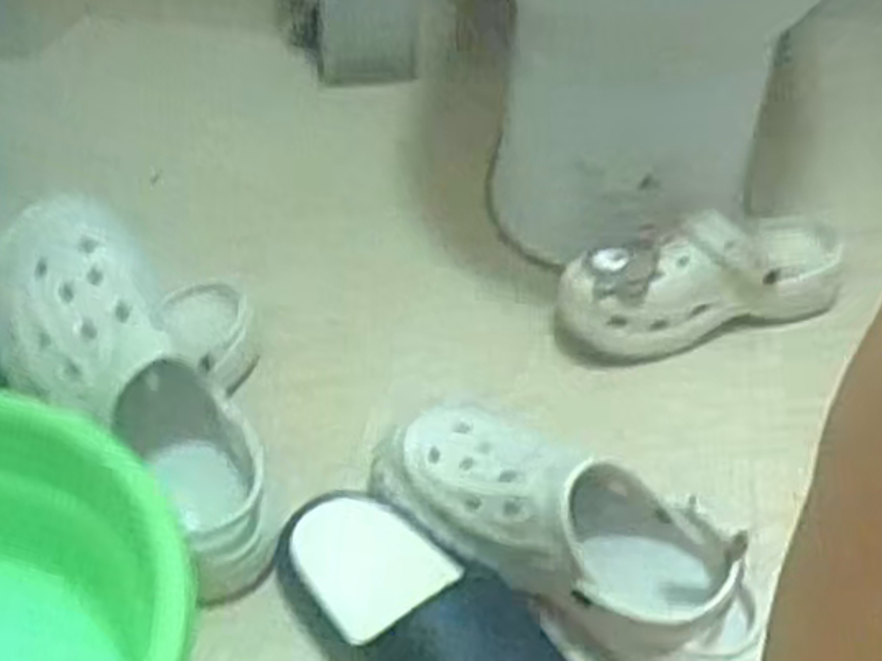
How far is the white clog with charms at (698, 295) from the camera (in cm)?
94.7
